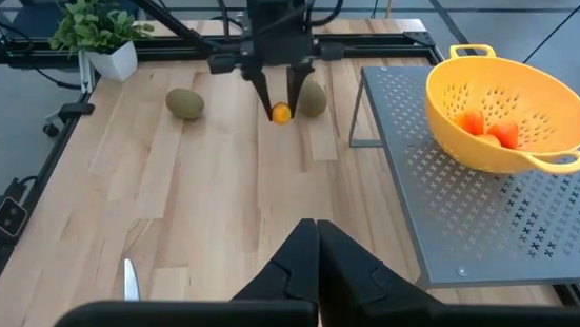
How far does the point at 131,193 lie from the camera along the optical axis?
0.526m

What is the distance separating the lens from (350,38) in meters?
0.826

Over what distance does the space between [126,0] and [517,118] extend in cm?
73.8

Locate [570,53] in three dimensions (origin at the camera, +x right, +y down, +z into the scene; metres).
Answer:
(2.005, -0.786, 2.460)

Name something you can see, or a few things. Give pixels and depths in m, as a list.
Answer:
- yellow perforated two-handled bowl [555,115]: 0.357 m

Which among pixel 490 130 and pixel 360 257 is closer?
pixel 360 257

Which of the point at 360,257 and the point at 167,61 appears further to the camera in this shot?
the point at 167,61

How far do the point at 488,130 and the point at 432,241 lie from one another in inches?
5.91

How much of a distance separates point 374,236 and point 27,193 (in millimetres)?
524

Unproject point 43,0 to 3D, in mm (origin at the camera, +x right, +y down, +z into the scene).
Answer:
(-1094, -722, 1517)

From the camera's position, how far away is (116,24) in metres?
0.643

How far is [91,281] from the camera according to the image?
43.2 cm

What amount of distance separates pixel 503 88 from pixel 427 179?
0.148 metres

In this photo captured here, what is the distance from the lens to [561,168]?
271 mm

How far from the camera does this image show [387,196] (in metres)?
0.535

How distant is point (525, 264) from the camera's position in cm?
30.0

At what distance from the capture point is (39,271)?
0.438 m

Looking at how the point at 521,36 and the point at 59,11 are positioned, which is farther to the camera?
the point at 521,36
